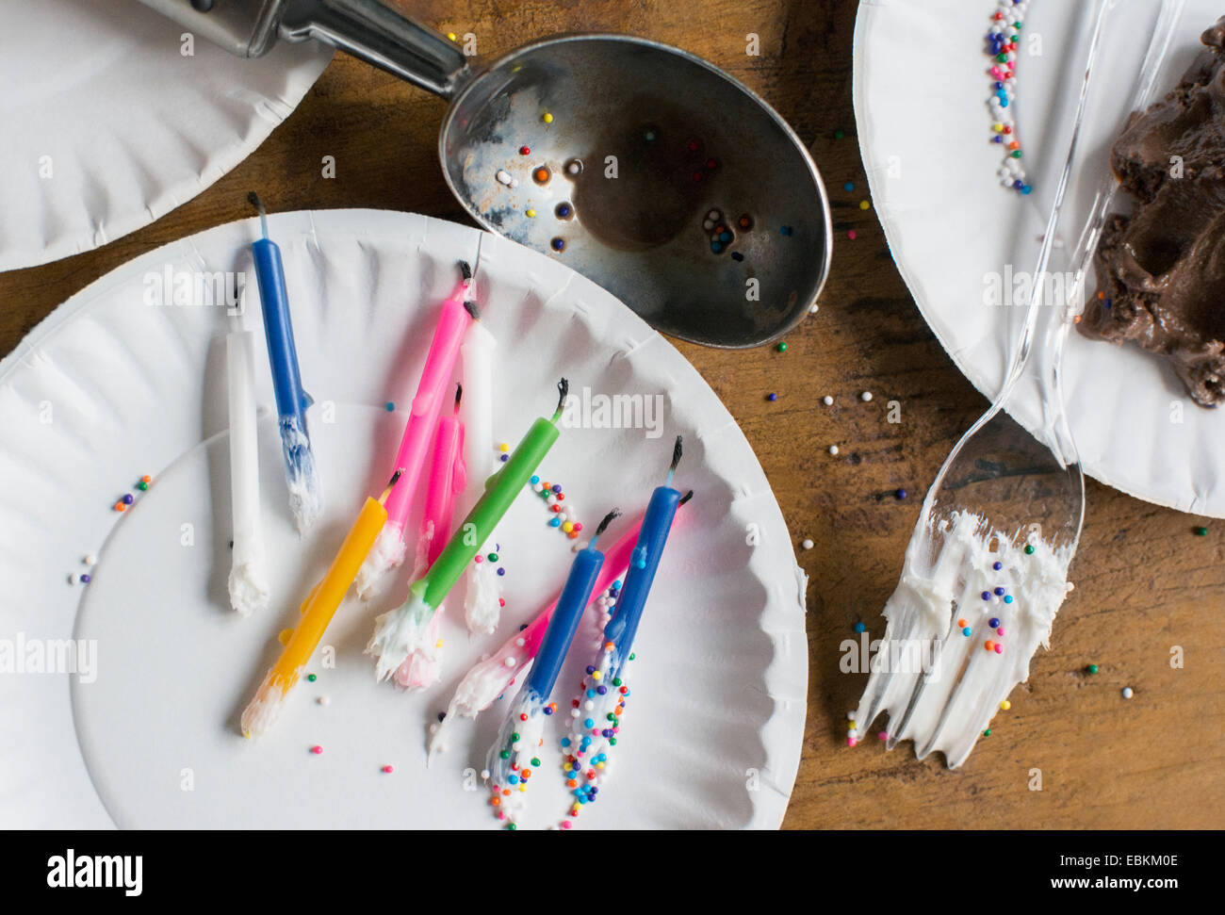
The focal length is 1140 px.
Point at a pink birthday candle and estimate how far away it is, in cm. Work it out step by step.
Position in the image: (419, 430)
Endpoints: (367, 595), (465, 264)
Size in pixels = sqrt((465 - 367)^2 + (595 - 264)^2) = 345 px
Actual size ≈ 6.4 cm
Distance from the camera = focal length * actual size / size in pixels = 1140 * 6.4 / 345 = 21.1 cm
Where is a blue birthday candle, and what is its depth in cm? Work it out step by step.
Position in the image: (286, 378)
Endpoints: (253, 191), (309, 527)
Size in pixels = sqrt((309 - 253)^2 + (527 - 191)^2) = 341 px
Actual size ≈ 6.3 cm
Distance from the camera = focal length * actual size / size in pixels = 1140 * 6.3 / 341 = 21.1 cm
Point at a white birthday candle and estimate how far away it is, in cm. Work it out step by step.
Position in the image: (245, 478)
Endpoints: (240, 331), (248, 615)
Size in pixels = sqrt((248 - 240)^2 + (615 - 331)^2) = 284 px
Actual size ≈ 5.3 cm
Distance from the camera = focal length * actual size / size in pixels = 1140 * 5.3 / 284 = 21.3 cm
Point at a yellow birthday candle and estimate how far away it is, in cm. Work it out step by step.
Position in the image: (315, 615)
Endpoints: (249, 735), (399, 470)
Size in pixels = sqrt((399 - 249)^2 + (735 - 470)^2) = 305 px
Actual size ≈ 5.6 cm
Distance from the camera = focal length * actual size / size in pixels = 1140 * 5.6 / 305 = 20.9 cm
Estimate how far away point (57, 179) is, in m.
0.213
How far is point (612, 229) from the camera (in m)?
0.224
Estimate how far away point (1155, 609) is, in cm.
23.5
